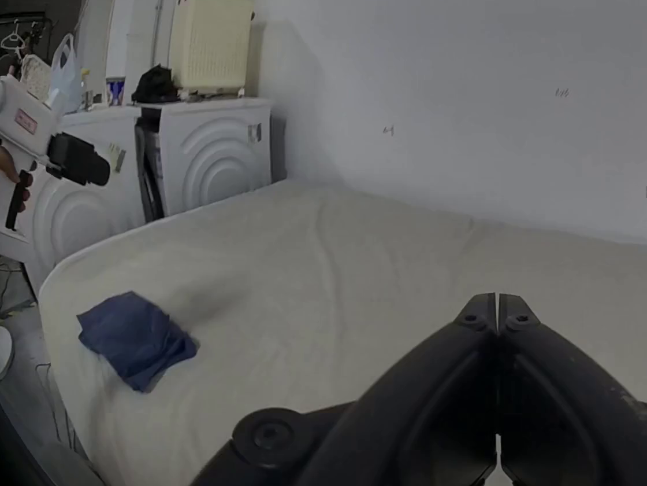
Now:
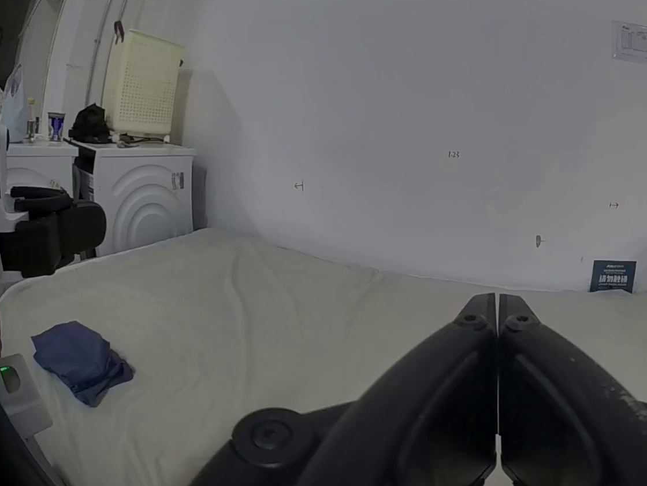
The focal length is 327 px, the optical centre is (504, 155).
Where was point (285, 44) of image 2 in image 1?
out of view
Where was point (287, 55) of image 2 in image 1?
out of view
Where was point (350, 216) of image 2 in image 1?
[446, 161]
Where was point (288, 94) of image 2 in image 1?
[374, 35]
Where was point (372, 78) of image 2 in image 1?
[468, 14]
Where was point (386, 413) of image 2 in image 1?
on the gripper
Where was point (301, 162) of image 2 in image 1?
[390, 105]
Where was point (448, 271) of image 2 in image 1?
[551, 219]
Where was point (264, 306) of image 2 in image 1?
[354, 259]
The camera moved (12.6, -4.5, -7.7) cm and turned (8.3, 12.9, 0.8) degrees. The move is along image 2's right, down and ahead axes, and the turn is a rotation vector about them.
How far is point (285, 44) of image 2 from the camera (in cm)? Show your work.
Match in image 1: out of view, so can't triangulate
Estimated depth ≈ 117.9 cm
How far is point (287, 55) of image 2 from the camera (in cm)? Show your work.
Match in image 1: out of view, so can't triangulate
Estimated depth ≈ 117.9 cm
